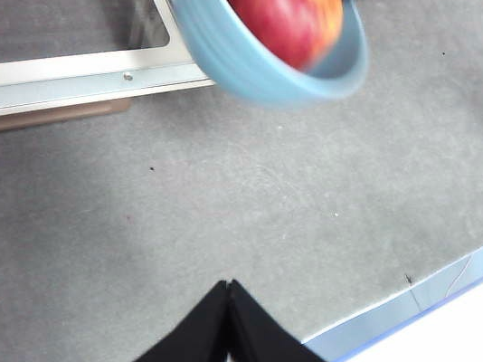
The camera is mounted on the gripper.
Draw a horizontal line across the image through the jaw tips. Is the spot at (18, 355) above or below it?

below

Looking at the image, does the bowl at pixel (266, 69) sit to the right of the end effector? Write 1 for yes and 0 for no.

1

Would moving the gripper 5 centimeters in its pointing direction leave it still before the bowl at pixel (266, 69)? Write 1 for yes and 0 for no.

1

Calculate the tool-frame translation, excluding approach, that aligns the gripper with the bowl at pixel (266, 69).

right by 1.9 centimeters, then up by 6.5 centimeters

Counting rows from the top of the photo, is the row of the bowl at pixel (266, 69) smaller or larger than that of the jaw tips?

smaller

